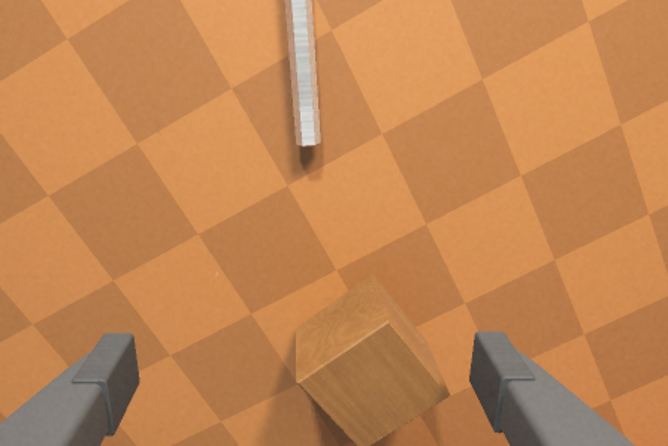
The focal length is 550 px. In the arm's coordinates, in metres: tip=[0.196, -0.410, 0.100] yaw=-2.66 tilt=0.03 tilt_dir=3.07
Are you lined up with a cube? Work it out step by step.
Cube: at (366, 364)
Spot straight below the gripper: (302, 295)
Error right in the picture: about 0.018 m
Error up in the picture: about -0.007 m
Picture right, in the arm's axes = (cos(yaw), sin(yaw)) = (cos(-2.66), sin(-2.66)) = (-0.886, -0.463)
Picture up, in the arm's axes = (-sin(yaw), cos(yaw)) = (0.463, -0.886)
Move = error right * picture right + error up * picture up = 0.018 * (-0.886, -0.463) + (-0.007) * (0.463, -0.886) = (-0.019, -0.002) m
Goal = tip + move = (0.196, -0.410) + (-0.019, -0.002) = (0.177, -0.412) m
Length of the move = sqrt((-0.019)^2 + (-0.002)^2) = 0.019 m
Lined up (within 0.02 m)? 0.019 < 0.02, so yes
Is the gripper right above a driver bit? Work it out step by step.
Driver bit: at (302, 57)
Spot straight below the gripper: (302, 295)
Error right in the picture: about 0.000 m
Error up in the picture: about 0.080 m
Picture right, in the arm's axes = (cos(yaw), sin(yaw)) = (cos(-2.66), sin(-2.66)) = (-0.886, -0.463)
Picture up, in the arm's axes = (-sin(yaw), cos(yaw)) = (0.463, -0.886)
Move = error right * picture right + error up * picture up = 0.000 * (-0.886, -0.463) + 0.080 * (0.463, -0.886) = (0.037, -0.071) m
Goal = tip + move = (0.196, -0.410) + (0.037, -0.071) = (0.233, -0.481) m
Length of the move = sqrt(0.037^2 + (-0.071)^2) = 0.080 m
Lined up (within 0.02 m)? 0.080 >= 0.02, so no
